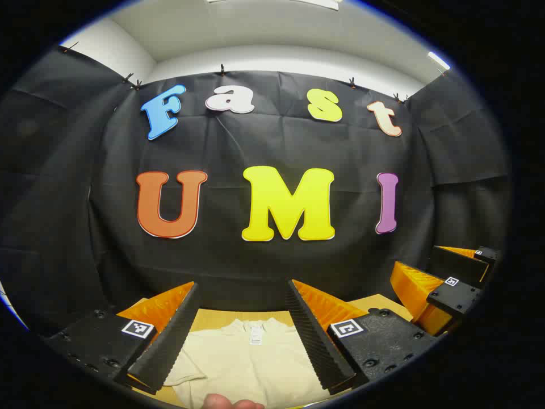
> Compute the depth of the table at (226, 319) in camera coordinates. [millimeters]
506 mm from the camera.
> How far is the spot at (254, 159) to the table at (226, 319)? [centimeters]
Roughly 66.5 cm.
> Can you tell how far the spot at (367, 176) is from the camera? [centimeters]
Its depth is about 69.0 cm.
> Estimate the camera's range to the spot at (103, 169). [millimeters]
Depth: 516 mm.
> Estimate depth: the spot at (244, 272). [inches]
Its depth is about 23.5 in.
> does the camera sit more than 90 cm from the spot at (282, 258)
No
